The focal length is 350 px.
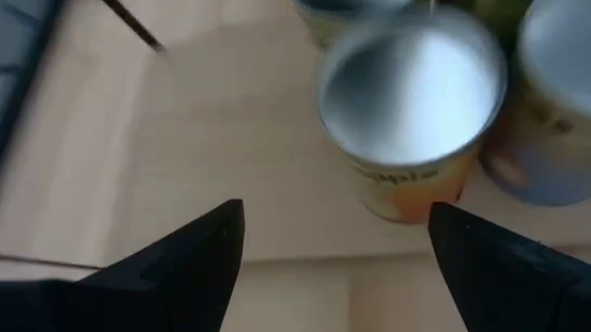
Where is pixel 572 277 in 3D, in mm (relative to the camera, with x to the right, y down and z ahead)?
(50, 20, 60)

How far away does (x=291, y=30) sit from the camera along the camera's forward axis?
268 millimetres

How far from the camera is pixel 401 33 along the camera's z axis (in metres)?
0.12

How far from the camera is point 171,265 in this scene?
6.4 centimetres

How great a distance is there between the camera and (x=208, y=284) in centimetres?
7.6

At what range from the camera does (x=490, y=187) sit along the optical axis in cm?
18.3

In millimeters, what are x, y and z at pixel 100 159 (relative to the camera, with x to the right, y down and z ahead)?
(-183, -6, 334)

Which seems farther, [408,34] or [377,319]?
[377,319]

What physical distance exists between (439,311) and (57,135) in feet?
1.27

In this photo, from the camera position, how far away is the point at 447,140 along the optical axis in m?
0.11

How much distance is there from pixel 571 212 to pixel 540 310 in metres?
0.14

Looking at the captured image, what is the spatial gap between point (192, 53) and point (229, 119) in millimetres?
77

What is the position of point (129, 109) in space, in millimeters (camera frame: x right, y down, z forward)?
(-134, -46, 285)

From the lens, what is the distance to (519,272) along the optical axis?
0.07 meters

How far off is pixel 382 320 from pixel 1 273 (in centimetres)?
33.0

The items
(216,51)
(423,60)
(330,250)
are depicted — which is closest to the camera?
(423,60)

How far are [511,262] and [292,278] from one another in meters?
0.18

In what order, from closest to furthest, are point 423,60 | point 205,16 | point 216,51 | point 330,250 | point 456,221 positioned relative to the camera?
point 456,221 → point 423,60 → point 330,250 → point 216,51 → point 205,16

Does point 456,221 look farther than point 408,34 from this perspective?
No

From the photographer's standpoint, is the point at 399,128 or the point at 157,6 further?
the point at 157,6

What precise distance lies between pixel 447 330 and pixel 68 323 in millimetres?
216

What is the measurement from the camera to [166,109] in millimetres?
274

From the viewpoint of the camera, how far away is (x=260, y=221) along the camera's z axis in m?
0.22
